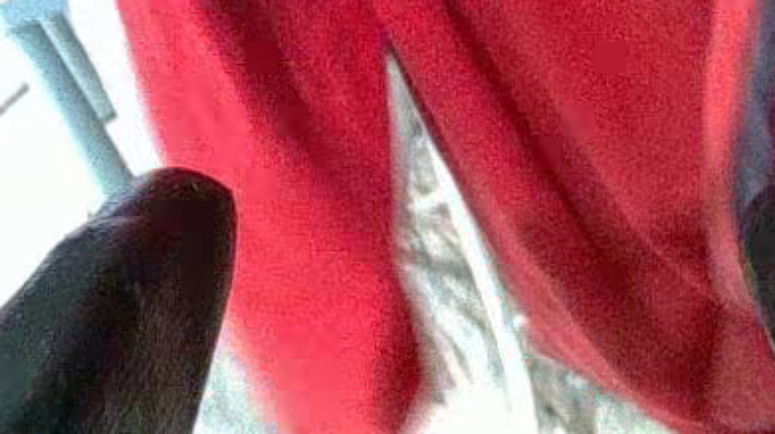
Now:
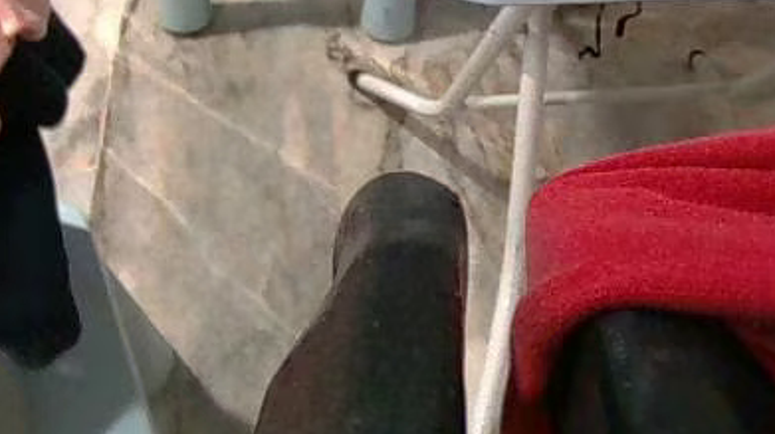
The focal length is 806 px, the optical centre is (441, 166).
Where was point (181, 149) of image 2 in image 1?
hidden
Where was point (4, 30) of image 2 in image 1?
out of view
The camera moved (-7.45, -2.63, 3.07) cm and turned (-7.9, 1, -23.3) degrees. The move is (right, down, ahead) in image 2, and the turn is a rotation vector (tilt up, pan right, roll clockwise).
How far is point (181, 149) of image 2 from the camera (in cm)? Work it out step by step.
Match in image 1: hidden, so can't triangulate
Depth by eye ≈ 100.6 cm
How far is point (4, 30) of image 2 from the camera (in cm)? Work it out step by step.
Match in image 1: out of view, so can't triangulate
Depth by eye ≈ 30.5 cm
